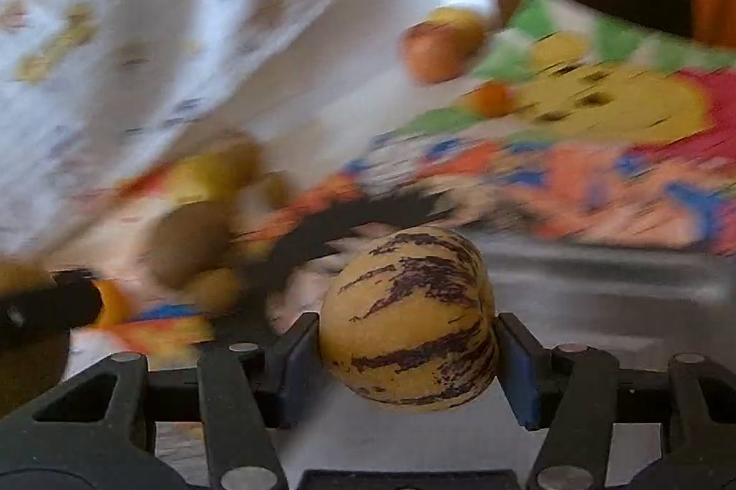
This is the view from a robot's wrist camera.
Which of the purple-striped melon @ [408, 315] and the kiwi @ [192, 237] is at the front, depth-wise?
the purple-striped melon
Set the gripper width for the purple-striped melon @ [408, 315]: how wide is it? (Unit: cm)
4.0 cm
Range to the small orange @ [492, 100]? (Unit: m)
0.431 m
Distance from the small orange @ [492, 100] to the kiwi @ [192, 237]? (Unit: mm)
257 mm
